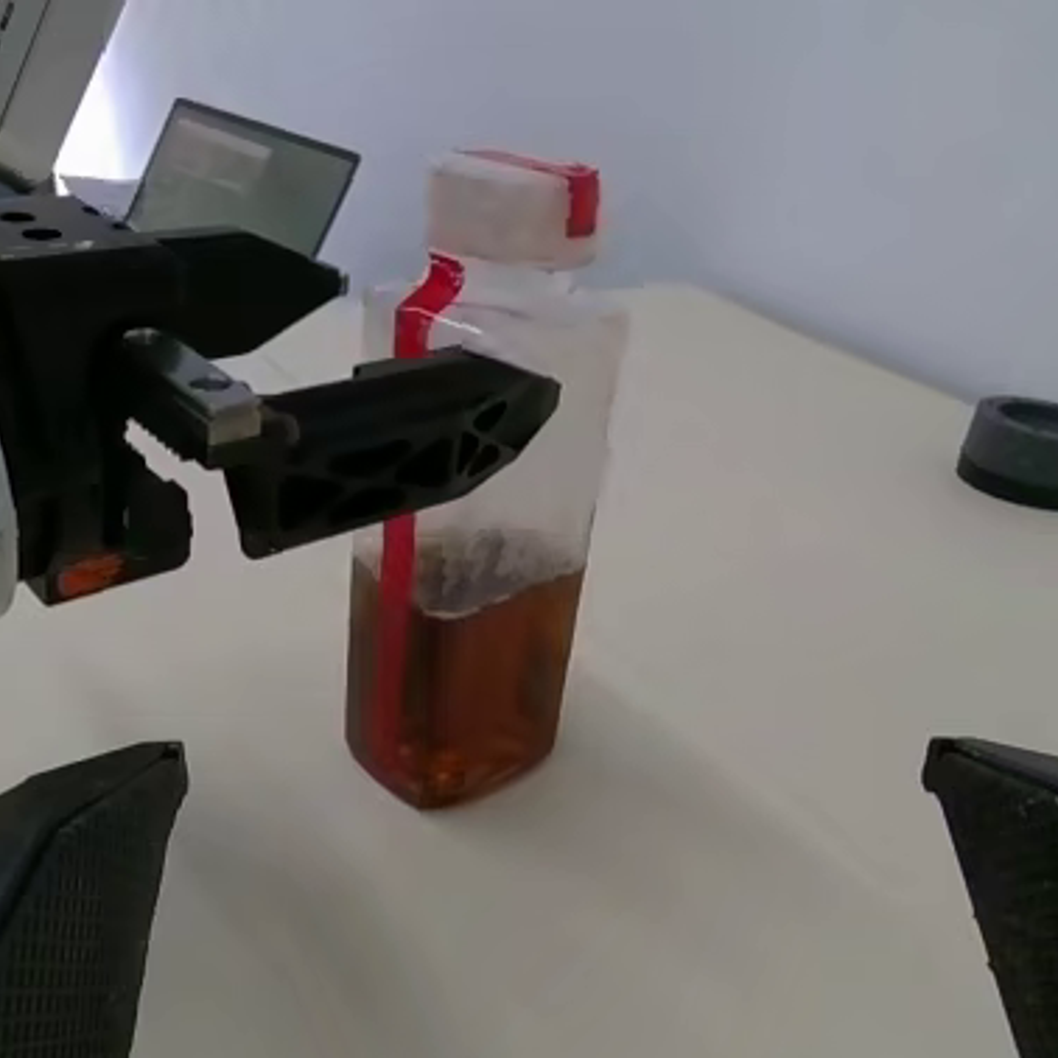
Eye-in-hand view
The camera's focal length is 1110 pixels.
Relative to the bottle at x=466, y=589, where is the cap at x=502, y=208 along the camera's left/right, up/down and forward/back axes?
0.01 meters to the right, 0.07 meters up, 0.04 meters back.

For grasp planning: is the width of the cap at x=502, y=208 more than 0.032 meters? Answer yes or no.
No.

